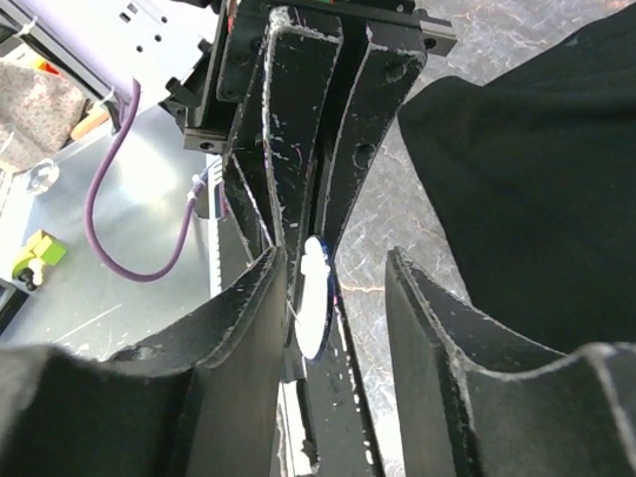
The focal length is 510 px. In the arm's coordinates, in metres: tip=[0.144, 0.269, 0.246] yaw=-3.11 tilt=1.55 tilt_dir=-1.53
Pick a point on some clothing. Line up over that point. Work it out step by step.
Clothing: pixel (587, 160)
Going straight down, the gripper lands at: (504, 432)
Gap right in the picture ≈ 0.101 m
Gap up in the picture ≈ 0.183 m
Picture right, in the arm's axes = (cos(yaw), sin(yaw)) = (cos(-3.11), sin(-3.11)) = (-1.000, -0.032)
Picture up, in the arm's axes = (-sin(yaw), cos(yaw)) = (0.032, -1.000)
Move = gap right · picture right + gap up · picture up = 0.101 · (-1.000, -0.032) + 0.183 · (0.032, -1.000) = (-0.095, -0.186) m
New position = tip + move = (0.144, 0.269) + (-0.095, -0.186) = (0.049, 0.083) m
Distance to move = √((-0.095)² + (-0.186)²) = 0.209 m
Already lined up (within 0.02 m)? 0.209 ≥ 0.02, so no
